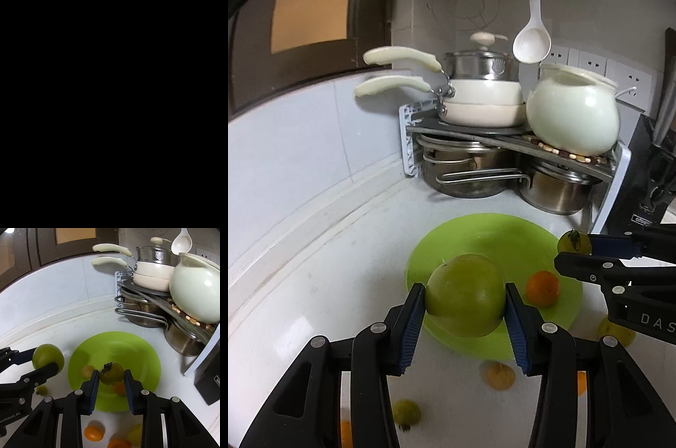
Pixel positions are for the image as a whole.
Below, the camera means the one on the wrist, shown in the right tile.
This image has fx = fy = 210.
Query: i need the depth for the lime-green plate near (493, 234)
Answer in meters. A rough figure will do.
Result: Estimated at 0.32 meters.
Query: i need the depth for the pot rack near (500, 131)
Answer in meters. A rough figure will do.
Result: Estimated at 0.31 meters.
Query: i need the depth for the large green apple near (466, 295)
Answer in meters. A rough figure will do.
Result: Estimated at 0.10 meters.
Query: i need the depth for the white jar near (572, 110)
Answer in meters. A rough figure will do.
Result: Estimated at 0.21 meters.
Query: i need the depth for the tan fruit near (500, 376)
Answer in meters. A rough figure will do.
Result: Estimated at 0.16 meters.
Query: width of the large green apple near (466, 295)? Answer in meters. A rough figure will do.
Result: Roughly 0.04 meters.
